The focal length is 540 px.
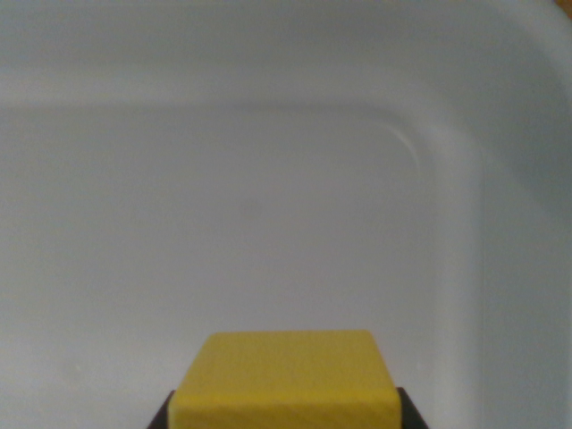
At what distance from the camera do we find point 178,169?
1.167 ft

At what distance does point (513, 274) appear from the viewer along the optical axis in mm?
355

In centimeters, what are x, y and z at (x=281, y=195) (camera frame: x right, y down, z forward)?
(-0.5, -1.6, 35.5)

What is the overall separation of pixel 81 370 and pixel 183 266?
0.099 m

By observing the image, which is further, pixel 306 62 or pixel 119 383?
pixel 119 383

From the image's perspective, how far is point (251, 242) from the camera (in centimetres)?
35.9

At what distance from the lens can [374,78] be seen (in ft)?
1.136

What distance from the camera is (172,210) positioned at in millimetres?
358

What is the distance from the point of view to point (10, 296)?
36.7cm

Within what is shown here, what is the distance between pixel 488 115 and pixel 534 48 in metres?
0.047

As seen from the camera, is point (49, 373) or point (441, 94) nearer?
point (441, 94)

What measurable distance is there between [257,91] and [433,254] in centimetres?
15.5

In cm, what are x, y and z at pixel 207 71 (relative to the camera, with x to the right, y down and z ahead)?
(-5.2, -9.5, 34.9)

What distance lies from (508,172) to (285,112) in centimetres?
14.7

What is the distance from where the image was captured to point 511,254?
0.354m

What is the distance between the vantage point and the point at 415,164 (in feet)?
1.152

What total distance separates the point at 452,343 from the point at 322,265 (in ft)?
0.325

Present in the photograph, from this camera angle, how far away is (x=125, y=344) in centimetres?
36.7

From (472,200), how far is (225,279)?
168 mm

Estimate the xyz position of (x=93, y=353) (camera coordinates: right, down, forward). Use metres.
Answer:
(-0.131, 0.089, 0.368)
